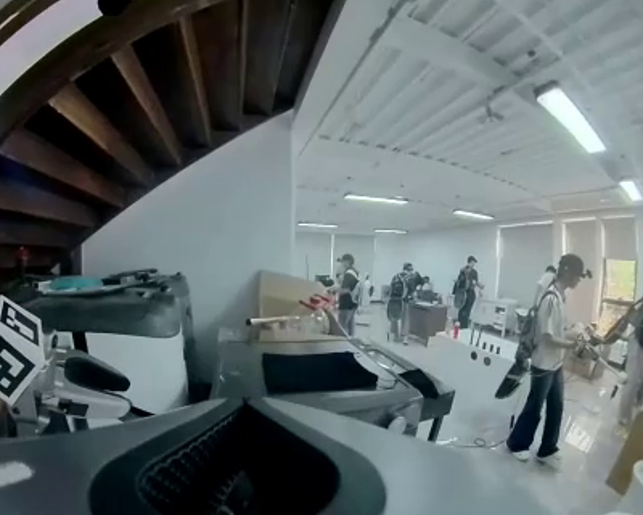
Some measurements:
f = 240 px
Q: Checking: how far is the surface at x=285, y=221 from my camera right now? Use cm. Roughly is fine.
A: About 197 cm.
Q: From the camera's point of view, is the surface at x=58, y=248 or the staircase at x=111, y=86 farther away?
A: The surface at x=58, y=248 is further away.
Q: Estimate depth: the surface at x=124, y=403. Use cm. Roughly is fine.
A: It's 19 cm away.
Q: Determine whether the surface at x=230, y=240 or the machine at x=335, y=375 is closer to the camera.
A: The machine at x=335, y=375 is in front.
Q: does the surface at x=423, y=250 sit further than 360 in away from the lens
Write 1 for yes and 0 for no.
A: 0
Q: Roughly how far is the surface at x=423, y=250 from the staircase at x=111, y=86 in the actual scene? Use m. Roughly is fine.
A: 5.39 m or so.
